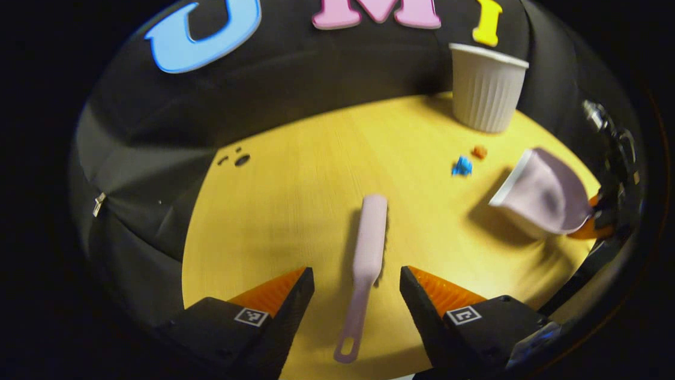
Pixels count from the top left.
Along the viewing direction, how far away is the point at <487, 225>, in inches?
~8.3 inches
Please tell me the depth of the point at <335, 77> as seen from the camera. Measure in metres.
~0.326 metres
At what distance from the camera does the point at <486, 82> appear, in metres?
~0.218 metres
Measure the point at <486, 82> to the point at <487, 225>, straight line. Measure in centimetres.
~29.2 centimetres
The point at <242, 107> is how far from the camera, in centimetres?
~33.9 centimetres
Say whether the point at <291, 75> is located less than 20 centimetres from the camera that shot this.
Nope
